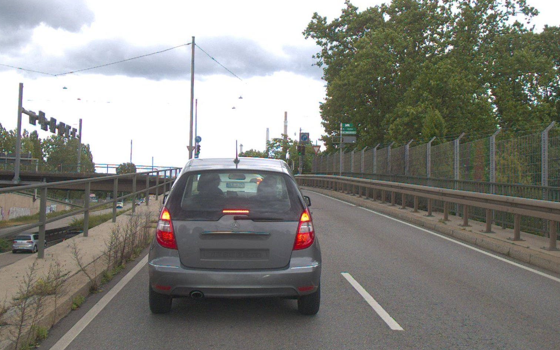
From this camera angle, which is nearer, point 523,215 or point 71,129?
point 523,215

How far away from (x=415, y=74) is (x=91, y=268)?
3024 centimetres

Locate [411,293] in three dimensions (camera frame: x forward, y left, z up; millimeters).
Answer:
(7359, -1600, -1378)

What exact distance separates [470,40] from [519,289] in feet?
116

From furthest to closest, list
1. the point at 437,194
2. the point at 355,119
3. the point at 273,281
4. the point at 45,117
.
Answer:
the point at 45,117
the point at 355,119
the point at 437,194
the point at 273,281

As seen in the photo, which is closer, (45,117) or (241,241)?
(241,241)

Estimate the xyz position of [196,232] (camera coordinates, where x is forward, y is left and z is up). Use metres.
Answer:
(5.67, 0.79, -0.52)

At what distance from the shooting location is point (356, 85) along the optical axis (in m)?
35.6

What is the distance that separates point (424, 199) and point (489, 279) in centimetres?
1171

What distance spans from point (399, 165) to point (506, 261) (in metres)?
13.7

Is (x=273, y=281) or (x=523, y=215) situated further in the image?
(x=523, y=215)

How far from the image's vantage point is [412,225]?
51.2 ft

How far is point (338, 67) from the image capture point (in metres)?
43.8

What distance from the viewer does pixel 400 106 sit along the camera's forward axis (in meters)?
33.2

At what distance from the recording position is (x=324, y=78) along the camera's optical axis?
143 feet

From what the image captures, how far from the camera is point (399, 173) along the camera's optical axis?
2301 cm

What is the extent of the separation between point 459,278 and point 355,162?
2382 centimetres

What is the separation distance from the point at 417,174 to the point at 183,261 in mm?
16616

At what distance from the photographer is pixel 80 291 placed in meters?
6.40

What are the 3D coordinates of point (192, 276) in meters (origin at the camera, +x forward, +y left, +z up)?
(5.62, 0.82, -0.91)

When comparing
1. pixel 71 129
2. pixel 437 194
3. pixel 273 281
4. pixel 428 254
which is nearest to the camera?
pixel 273 281

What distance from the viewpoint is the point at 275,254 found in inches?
225

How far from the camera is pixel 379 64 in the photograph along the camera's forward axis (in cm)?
3502
